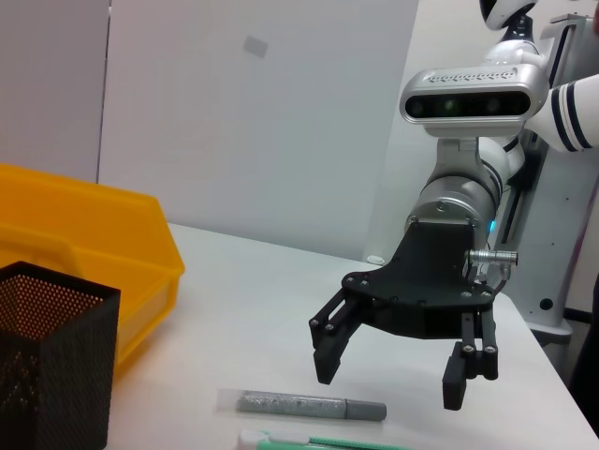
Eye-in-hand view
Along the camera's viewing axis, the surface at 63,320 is 0.353 metres out.
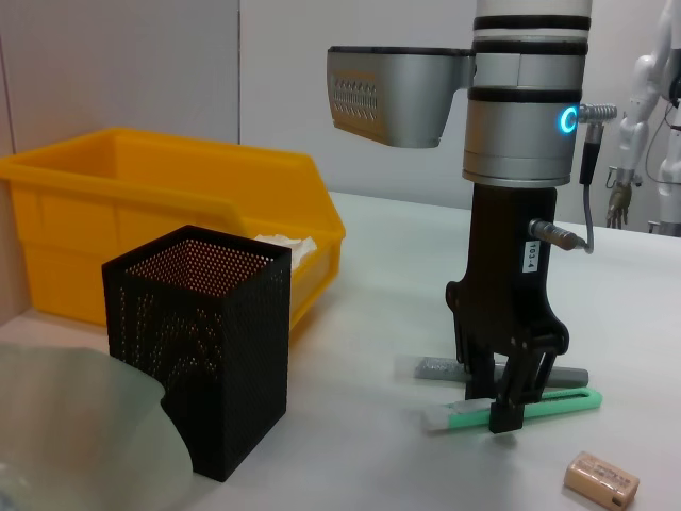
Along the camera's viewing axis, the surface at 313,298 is 0.479 metres out.
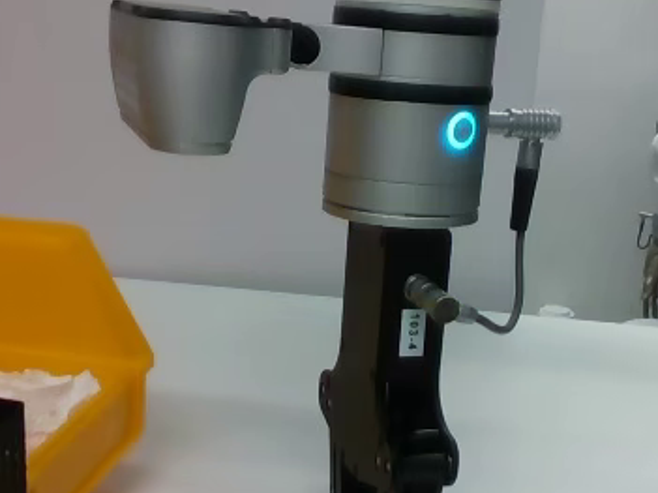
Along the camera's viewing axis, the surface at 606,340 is 0.763 metres out.
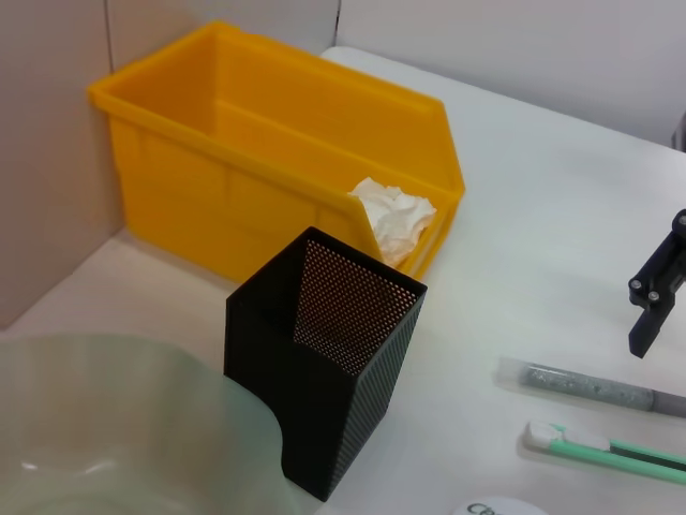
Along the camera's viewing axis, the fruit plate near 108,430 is 0.345 metres out.
